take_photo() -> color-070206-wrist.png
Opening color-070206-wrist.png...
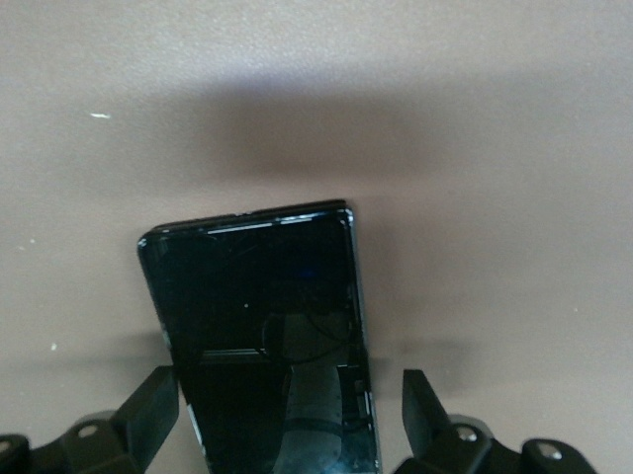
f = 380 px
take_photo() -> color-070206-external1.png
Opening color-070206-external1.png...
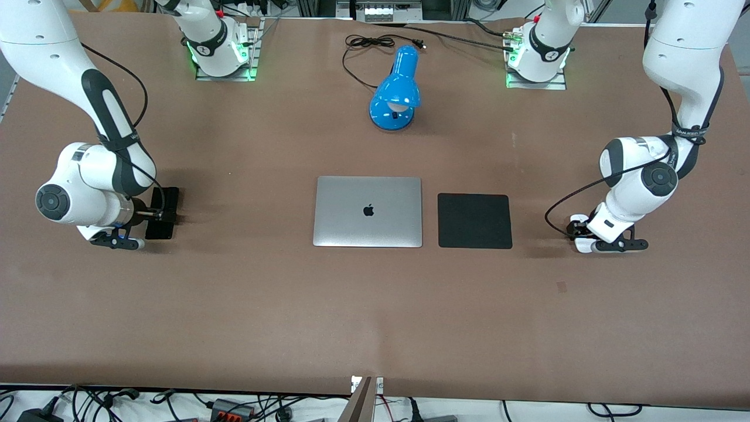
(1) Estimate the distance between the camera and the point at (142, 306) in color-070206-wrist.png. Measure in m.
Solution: 0.143 metres
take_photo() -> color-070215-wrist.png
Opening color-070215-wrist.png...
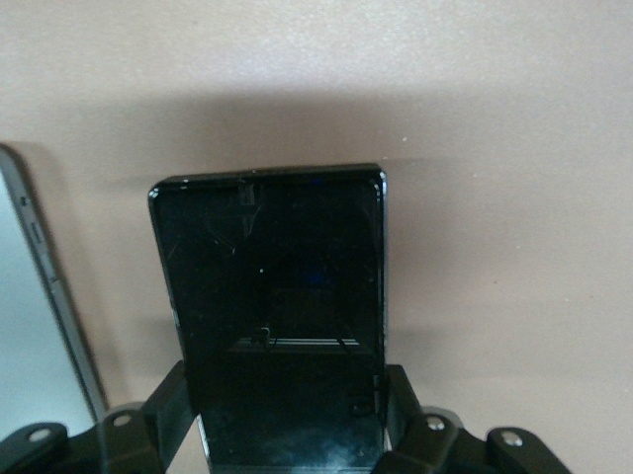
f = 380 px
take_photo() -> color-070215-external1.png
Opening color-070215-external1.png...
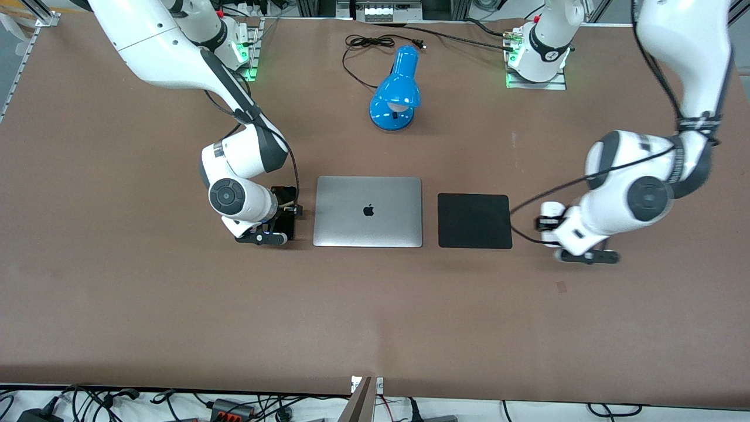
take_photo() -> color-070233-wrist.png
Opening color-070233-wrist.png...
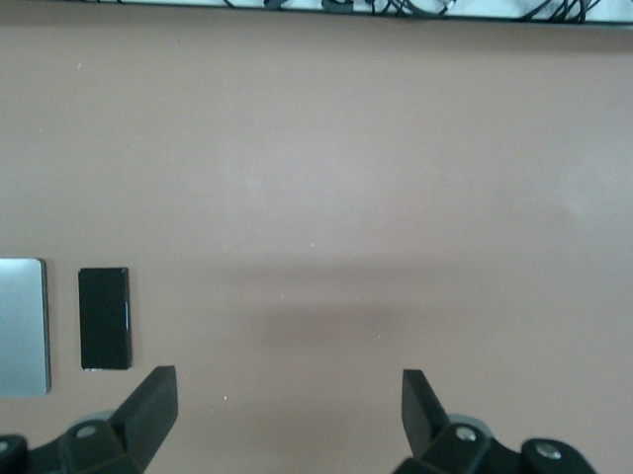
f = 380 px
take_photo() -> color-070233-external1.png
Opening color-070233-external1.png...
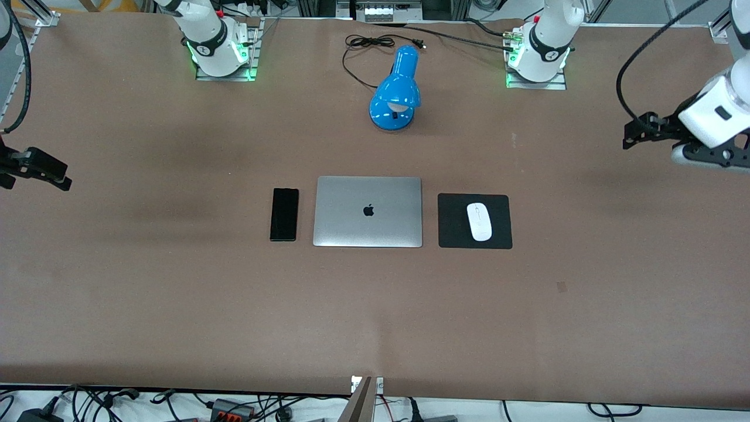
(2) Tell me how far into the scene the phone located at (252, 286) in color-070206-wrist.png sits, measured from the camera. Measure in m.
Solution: 0.131 metres
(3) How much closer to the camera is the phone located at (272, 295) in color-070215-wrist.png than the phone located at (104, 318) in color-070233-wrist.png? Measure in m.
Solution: 0.456 metres
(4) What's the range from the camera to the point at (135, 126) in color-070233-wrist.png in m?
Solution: 0.568 metres
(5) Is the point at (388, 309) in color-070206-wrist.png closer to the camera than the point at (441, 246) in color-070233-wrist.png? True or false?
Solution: true
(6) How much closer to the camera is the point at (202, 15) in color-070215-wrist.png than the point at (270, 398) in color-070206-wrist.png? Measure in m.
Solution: 0.026 metres
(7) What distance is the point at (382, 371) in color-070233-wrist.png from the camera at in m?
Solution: 0.604 metres
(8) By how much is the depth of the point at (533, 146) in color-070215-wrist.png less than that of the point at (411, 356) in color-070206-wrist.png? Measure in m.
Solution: 0.020 metres
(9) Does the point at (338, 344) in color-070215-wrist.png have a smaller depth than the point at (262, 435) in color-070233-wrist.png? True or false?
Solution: true
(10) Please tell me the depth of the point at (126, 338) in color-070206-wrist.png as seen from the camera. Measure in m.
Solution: 0.148 metres
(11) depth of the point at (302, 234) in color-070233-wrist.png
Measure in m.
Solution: 0.587 metres
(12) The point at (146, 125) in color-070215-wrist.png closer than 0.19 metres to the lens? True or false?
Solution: true
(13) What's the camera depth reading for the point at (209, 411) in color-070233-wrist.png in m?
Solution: 0.599 metres
